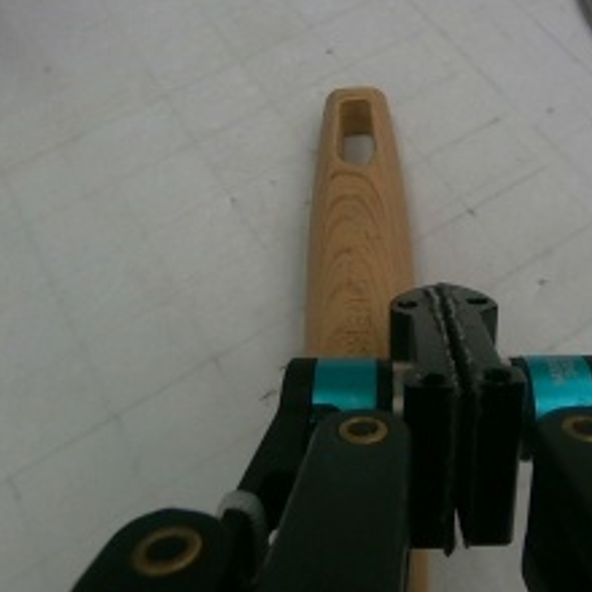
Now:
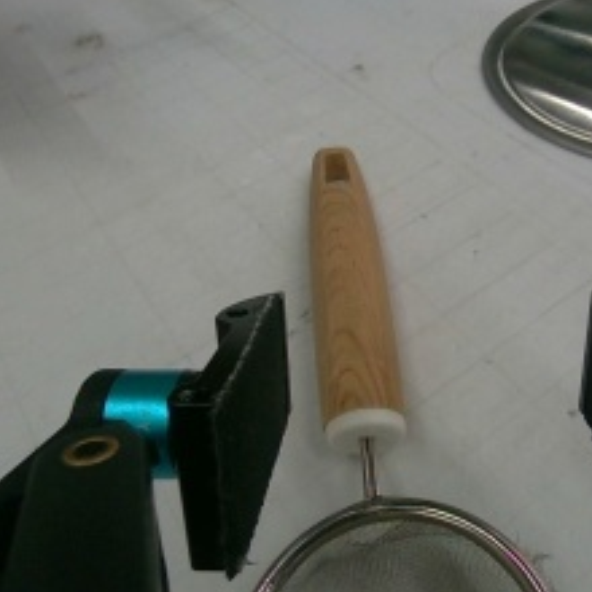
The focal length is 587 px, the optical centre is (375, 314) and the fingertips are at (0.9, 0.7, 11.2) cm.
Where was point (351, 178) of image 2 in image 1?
[377, 145]
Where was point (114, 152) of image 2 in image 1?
[30, 49]
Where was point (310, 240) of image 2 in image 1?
[308, 243]
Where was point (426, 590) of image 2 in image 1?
out of view
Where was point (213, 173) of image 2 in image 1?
[170, 103]
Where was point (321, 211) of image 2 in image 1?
[329, 207]
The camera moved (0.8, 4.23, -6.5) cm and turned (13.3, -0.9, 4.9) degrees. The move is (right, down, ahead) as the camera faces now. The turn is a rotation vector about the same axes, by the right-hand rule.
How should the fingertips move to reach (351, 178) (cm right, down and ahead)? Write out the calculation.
Same point in image 1: (377, 145)
Lens distortion: small
With the camera's turn undone = (377, 145) rotated by (-13.3, 0.9, -4.9) degrees = (378, 286)
Shift in y = 286 - 178 = 108 px
Pixels from centre = 286 - 314 = -28 px
Depth = (focal length · move down - pixels from centre · move ahead) / shift = (587 · 4.23 - (-28) · (-6.5)) / 108 = (2483.01 - 182) / 108 = 2301.01 / 108 = 21.3 cm
Right of the camera = (x - centre x) · depth / focal length = (351 - 375) · 21.3 / 587 = -0.9 cm
Down from the camera = (y - centre y) · depth / focal length = (178 - 314) · 21.3 / 587 = -4.9 cm
From the fingertips = (right, down, depth) - fingertips = (-0.9, -4.9, 21.3) - (0.9, 0.7, 11.2) = (-1.8, -5.6, 10.1) cm
Between the fingers? no
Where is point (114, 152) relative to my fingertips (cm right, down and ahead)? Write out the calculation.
Same point in image 1: (30, 49)
Lens distortion: small
With the camera's turn undone = (30, 49) rotated by (-13.3, 0.9, -4.9) degrees = (50, 228)
Shift in y = 228 - 152 = 76 px
Pixels from centre = 228 - 314 = -86 px
Depth = (focal length · move down - pixels from centre · move ahead) / shift = (587 · 4.23 - (-86) · (-6.5)) / 76 = (2483.01 - 559) / 76 = 1924.01 / 76 = 25.3 cm
Right of the camera ≈ -11.4 cm
Down from the camera ≈ -7.0 cm
From the fingertips = (right, down, depth) - fingertips = (-11.4, -7.0, 25.3) - (0.9, 0.7, 11.2) = (-12.3, -7.7, 14.1) cm
Between the fingers? no
